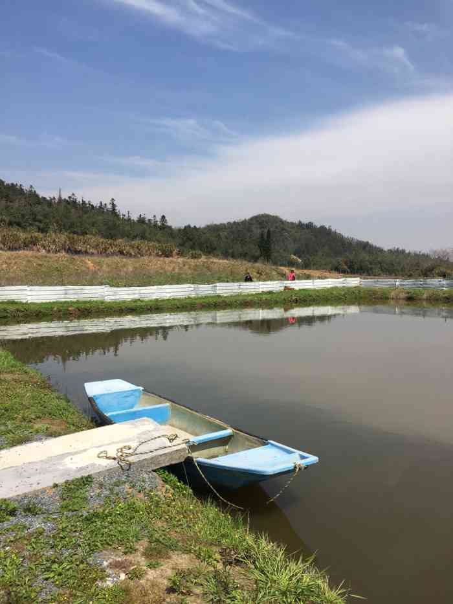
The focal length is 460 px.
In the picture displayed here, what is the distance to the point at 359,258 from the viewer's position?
7294cm

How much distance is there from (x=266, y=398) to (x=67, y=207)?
5473cm

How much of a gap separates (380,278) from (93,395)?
143 ft

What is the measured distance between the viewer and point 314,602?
390 cm

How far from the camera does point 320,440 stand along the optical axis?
8055mm

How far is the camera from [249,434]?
691cm

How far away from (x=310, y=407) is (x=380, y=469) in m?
2.92

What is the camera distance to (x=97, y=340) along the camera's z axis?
60.0 ft

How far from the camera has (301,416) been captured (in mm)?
9281

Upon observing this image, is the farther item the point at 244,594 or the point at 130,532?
the point at 130,532

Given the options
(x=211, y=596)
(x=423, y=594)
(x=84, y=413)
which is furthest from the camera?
(x=84, y=413)

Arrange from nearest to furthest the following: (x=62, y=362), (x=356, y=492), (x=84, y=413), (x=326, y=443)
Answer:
(x=356, y=492)
(x=326, y=443)
(x=84, y=413)
(x=62, y=362)

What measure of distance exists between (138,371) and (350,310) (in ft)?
64.2

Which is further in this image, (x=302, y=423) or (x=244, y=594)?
(x=302, y=423)

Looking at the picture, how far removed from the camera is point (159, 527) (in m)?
4.80

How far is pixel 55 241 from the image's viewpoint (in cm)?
4072

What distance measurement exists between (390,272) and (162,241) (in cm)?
3669

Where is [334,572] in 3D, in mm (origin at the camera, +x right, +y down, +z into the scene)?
(1133, 2845, 4793)

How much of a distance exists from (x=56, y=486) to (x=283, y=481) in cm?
318

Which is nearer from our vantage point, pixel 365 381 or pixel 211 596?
pixel 211 596

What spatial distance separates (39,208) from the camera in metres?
54.4

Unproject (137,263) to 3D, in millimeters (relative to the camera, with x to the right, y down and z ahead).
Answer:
(-8218, -3526, 42094)

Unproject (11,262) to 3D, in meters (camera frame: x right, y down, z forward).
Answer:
(-16.74, -3.08, 35.56)
